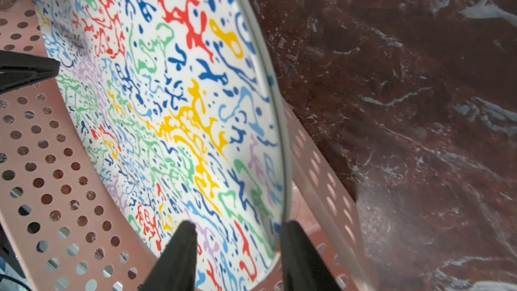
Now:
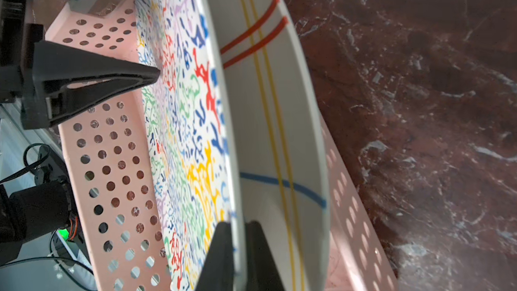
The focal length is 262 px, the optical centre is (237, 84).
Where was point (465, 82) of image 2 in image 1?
[351, 40]
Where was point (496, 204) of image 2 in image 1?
[379, 145]
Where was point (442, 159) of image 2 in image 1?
[338, 112]
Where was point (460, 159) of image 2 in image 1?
[351, 109]
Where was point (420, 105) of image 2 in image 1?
[317, 65]
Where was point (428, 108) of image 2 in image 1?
[324, 67]
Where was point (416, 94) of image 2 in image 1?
[314, 55]
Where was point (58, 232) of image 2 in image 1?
out of view
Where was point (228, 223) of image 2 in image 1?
moved
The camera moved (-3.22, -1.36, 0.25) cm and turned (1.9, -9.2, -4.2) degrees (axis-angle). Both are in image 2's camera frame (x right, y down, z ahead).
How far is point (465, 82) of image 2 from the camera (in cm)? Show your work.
In image 1: (351, 40)
Lens distortion: small
With the camera's turn undone = (351, 40) rotated by (-1.9, 9.2, 4.2) degrees = (408, 56)
Shift in x = 408 − 465 = -57 px
Pixels from centre = 408 − 237 = 171 px
Depth = (focal length × move right − pixels from centre × move ahead) ÷ shift = (262 × (-3.22) − 171 × 0.25) ÷ (-57) = (-843.64 − 42.75) ÷ (-57) = -886.39 ÷ (-57) = 15.6 cm
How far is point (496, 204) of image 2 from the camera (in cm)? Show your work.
In image 1: (379, 145)
Lens distortion: small, but non-square pixels can throw off triangulation
Depth ≈ 14.7 cm
